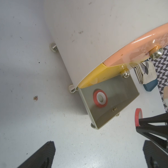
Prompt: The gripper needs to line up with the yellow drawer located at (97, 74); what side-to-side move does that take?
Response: Right 0.9 cm.

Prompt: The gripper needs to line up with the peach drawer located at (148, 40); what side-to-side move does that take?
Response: Right 6.8 cm.

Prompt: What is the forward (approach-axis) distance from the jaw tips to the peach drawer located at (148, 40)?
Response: 6.2 cm.

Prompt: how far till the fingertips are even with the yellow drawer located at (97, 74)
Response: 8.3 cm.

